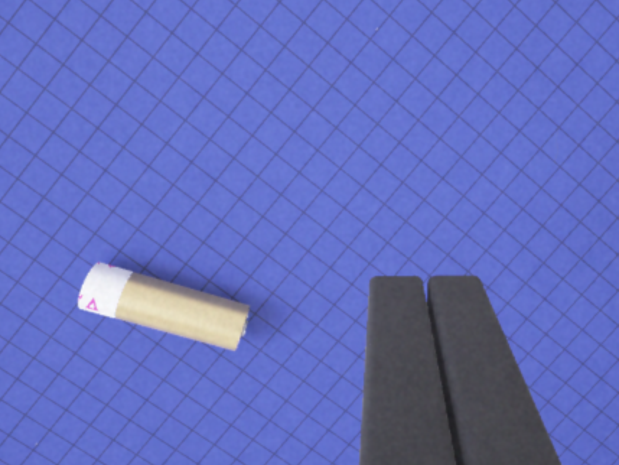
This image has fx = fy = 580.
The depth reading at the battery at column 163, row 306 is 268 mm.
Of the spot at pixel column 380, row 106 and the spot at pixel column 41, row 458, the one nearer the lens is the spot at pixel column 380, row 106.
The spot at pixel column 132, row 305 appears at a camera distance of 267 mm.
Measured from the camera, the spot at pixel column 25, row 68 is 261 mm away.
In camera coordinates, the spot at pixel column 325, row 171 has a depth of 268 mm.
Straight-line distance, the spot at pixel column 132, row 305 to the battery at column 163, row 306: 13 mm.
